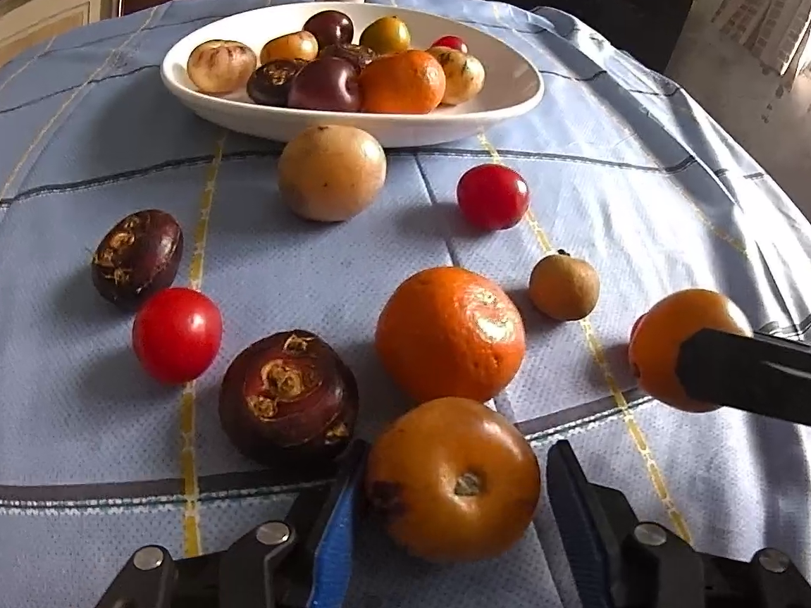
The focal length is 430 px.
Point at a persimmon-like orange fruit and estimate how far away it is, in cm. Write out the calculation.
Pixel: (451, 473)
Edges: (387, 528), (523, 437)
Apparent size = √((523 − 387)² + (528 − 437)²) = 164 px
Real size ≈ 4.1 cm
Depth = focal length × real size / apparent size = 430 × 4.1 / 164 = 10.7 cm
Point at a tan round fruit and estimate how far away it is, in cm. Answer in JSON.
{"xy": [333, 168], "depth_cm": 15.0}
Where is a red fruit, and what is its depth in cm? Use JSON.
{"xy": [177, 330], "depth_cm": 10.8}
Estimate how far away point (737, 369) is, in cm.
9.0
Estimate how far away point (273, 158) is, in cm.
19.2
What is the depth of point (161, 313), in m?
0.106
